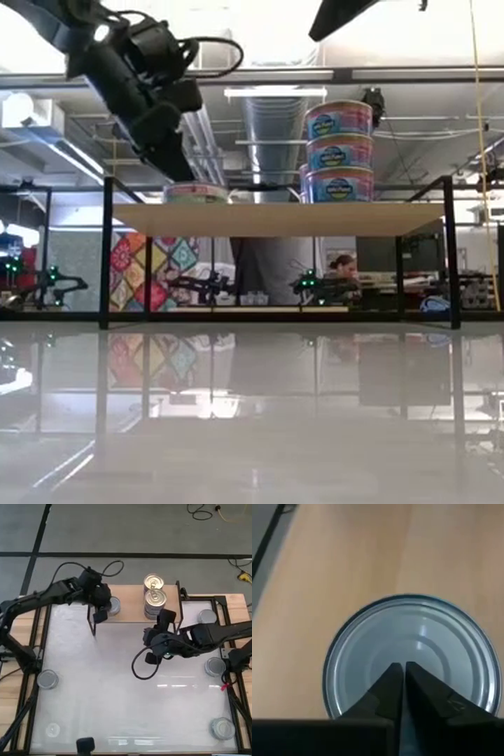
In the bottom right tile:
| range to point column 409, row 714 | 9cm |
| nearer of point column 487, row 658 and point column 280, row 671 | point column 487, row 658 |
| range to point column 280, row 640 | 16cm |
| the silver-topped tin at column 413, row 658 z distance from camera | 11cm |
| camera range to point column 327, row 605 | 16cm |
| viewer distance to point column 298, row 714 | 14cm |
